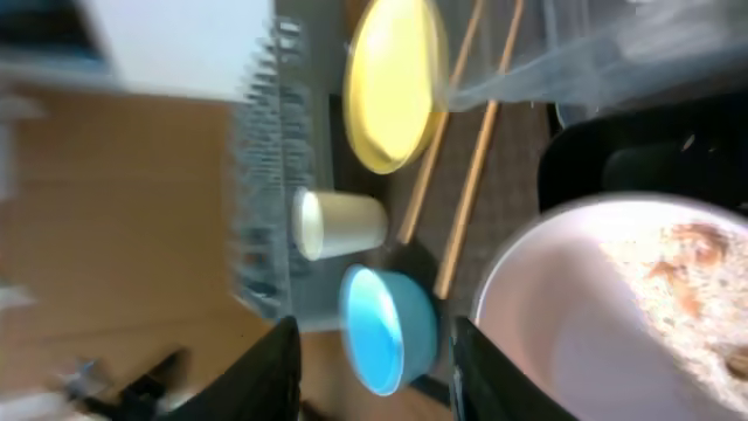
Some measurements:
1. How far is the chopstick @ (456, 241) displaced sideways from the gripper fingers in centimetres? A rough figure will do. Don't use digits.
Right by seven centimetres
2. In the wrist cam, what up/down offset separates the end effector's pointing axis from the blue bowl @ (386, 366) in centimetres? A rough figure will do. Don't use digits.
Down by twenty-four centimetres
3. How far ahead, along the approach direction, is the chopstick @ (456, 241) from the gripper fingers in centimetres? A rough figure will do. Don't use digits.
Twenty-one centimetres
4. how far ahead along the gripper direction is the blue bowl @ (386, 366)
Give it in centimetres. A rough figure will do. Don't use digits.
Twenty-two centimetres
